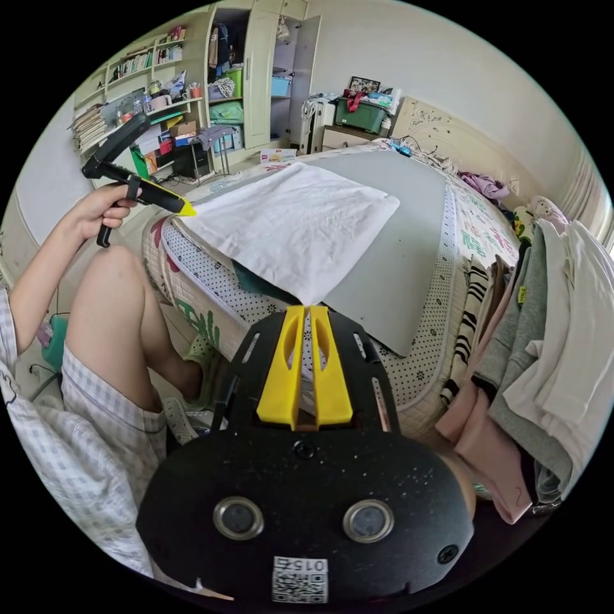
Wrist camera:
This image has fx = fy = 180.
Q1. Which sits closer to the camera, point [348, 444] or point [310, 193], in this frame?
[A] point [348, 444]
[B] point [310, 193]
A1. [A]

Q2. How far is point [190, 168] from me, looking through this camera?
[A] 3.047 m
[B] 0.796 m
[C] 1.948 m
[D] 1.245 m
A2. [D]

Q3. Find the distance between point [158, 247] and point [224, 398].
[A] 0.171 m
[B] 1.544 m
[C] 0.356 m
[D] 0.742 m
A3. [C]

Q4. Point [204, 178] is how far from the camera?
[A] 0.815 m
[B] 1.415 m
A4. [B]

Q5. which of point [224, 398] and point [158, 247] does the camera see from farther away
[A] point [158, 247]
[B] point [224, 398]
A5. [A]

Q6. Estimate the distance from the camera to point [439, 226].
[A] 0.212 m
[B] 0.359 m
[C] 0.125 m
A6. [B]

